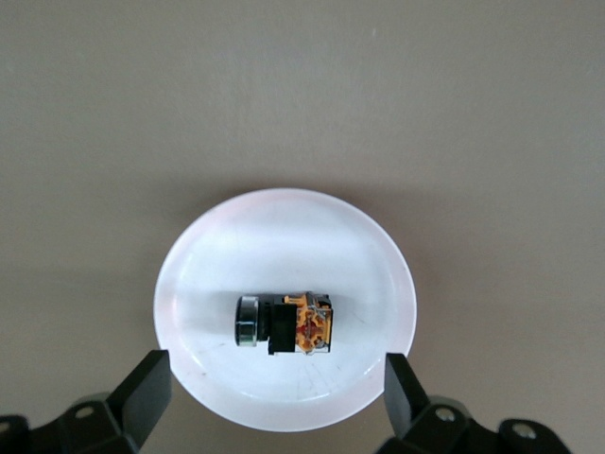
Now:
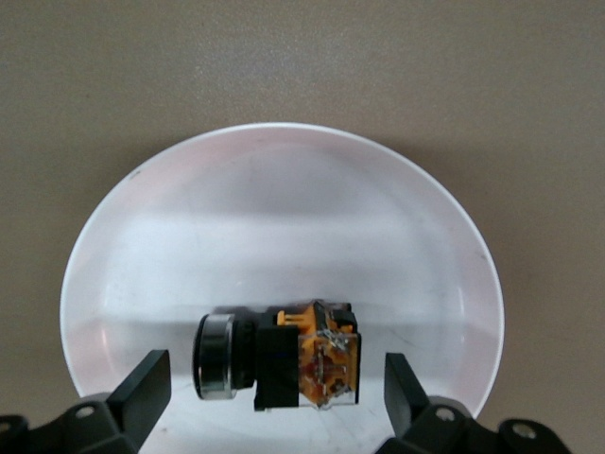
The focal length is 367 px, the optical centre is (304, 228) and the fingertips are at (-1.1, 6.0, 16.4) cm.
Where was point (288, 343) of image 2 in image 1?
[290, 313]
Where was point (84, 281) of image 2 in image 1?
[169, 273]
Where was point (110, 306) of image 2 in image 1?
[179, 290]
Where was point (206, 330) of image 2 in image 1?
[243, 305]
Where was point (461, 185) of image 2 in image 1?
[396, 227]
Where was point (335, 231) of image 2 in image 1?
[320, 249]
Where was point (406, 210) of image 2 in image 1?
[363, 240]
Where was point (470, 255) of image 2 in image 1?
[398, 268]
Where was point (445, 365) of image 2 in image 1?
[384, 336]
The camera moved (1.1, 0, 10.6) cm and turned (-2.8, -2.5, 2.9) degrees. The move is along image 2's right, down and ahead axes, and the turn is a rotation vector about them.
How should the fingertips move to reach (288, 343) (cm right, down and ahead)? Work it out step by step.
Same point in image 1: (290, 313)
Lens distortion: small
Corrected for the turn = (290, 313) rotated by (2.8, 2.5, -2.9) degrees = (310, 294)
Shift in y = 294 − 343 = -49 px
Pixels from centre = 294 − 228 = 66 px
Depth = (focal length × move down − pixels from centre × move ahead) ÷ shift = (367 × 0 − 66 × 10.6) ÷ (-49) = (0 − 699.6) ÷ (-49) = -699.6 ÷ (-49) = 14.3 cm
Right of the camera = (x − centre x) × depth ÷ focal length = (288 − 304) × 14.3 ÷ 367 = -0.6 cm
Down from the camera = (y − centre y) × depth ÷ focal length = (343 − 228) × 14.3 ÷ 367 = 4.5 cm
From the fingertips = (right, down, depth) − fingertips = (-0.6, 4.5, 14.3) − (-1.1, 6.0, 16.4) = (0.5, -1.5, -2.1) cm
Would closing now pinch that exact spot? maybe
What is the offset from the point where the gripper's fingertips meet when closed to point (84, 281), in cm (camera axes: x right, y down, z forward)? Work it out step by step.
Same point in image 1: (169, 273)
Lens distortion: small
Corrected for the turn = (169, 273) rotated by (2.8, 2.5, -2.9) degrees = (189, 261)
Shift in x = 189 − 84 = 105 px
Pixels from centre = 189 − 304 = -115 px
Depth = (focal length × move right − pixels from centre × move ahead) ÷ shift = (367 × 1.1 − (-115) × 10.6) ÷ 105 = (403.7 − (-1219)) ÷ 105 = 1622.7 ÷ 105 = 15.5 cm
Right of the camera = (x − centre x) × depth ÷ focal length = (84 − 304) × 15.5 ÷ 367 = -9.3 cm
Down from the camera = (y − centre y) × depth ÷ focal length = (281 − 228) × 15.5 ÷ 367 = 2.2 cm
From the fingertips = (right, down, depth) − fingertips = (-9.3, 2.2, 15.5) − (-1.1, 6.0, 16.4) = (-8.2, -3.8, -0.9) cm
Would closing now pinch that exact spot? no
